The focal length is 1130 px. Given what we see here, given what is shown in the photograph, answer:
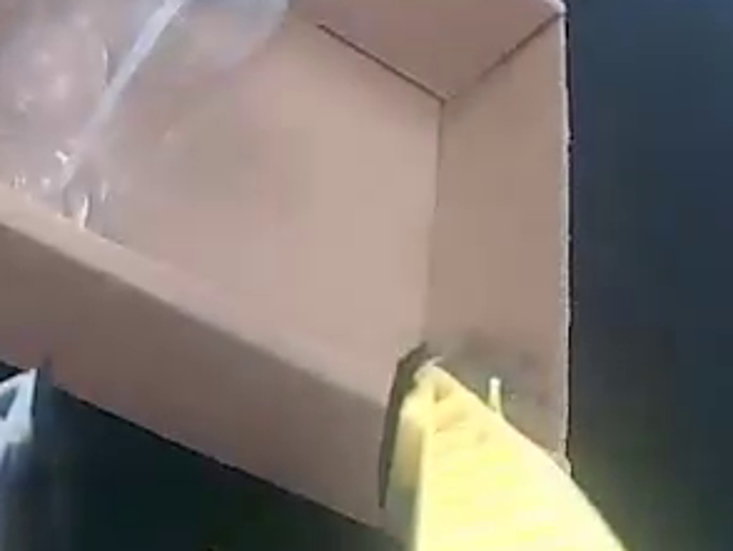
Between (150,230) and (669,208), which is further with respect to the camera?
(669,208)

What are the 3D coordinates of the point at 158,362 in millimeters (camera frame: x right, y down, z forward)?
(-42, 18, 227)

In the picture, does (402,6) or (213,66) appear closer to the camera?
(213,66)

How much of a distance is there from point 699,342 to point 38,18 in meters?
0.250

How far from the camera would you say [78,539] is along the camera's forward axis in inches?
9.15

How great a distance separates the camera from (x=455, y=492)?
10.5 cm

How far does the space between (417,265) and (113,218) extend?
3.76 inches

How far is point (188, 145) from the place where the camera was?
0.962 ft

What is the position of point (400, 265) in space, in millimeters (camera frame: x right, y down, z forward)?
(9, -3, 322)

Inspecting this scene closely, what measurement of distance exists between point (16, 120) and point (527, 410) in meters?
0.134

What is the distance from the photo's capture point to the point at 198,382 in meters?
0.232

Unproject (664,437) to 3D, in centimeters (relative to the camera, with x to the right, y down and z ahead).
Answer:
(8.5, 4.7, 35.6)

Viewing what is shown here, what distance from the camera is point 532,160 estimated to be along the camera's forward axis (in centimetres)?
31.2

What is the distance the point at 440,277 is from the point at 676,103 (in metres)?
0.162

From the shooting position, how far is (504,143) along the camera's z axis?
32.5 centimetres

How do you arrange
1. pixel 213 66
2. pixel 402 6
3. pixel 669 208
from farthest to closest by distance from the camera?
pixel 669 208 → pixel 402 6 → pixel 213 66

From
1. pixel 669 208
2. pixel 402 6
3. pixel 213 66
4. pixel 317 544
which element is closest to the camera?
pixel 213 66

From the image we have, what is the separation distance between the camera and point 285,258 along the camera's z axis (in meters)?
0.297

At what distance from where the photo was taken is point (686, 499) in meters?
0.350

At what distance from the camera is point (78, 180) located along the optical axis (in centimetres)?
26.0

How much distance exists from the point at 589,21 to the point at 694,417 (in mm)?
148

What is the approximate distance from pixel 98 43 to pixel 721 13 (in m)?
0.346

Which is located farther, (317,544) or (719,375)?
(719,375)
